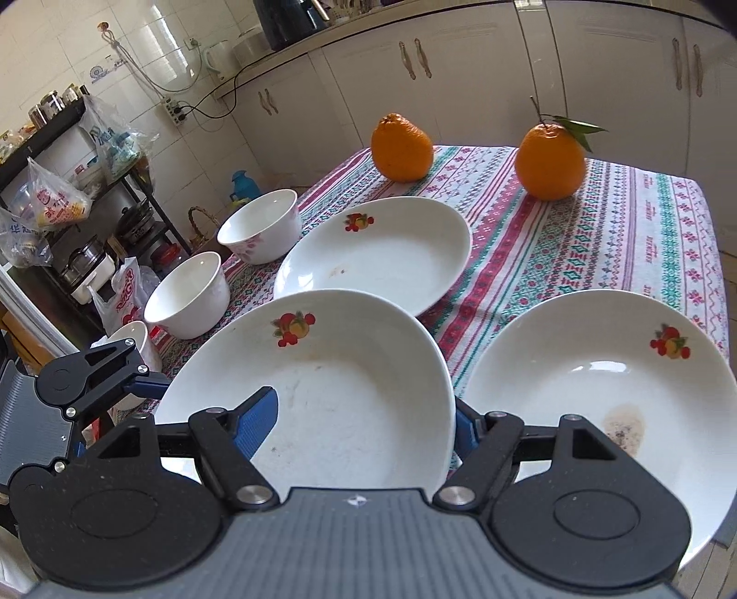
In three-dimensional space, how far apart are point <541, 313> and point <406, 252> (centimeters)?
16.4 centimetres
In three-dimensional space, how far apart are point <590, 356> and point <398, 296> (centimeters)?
16.4 centimetres
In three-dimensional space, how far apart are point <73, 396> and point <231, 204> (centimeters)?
181.8 centimetres
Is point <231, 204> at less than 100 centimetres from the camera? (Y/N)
N
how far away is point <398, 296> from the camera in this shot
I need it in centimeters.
29.1 centimetres
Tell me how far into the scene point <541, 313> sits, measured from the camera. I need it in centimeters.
19.3 centimetres
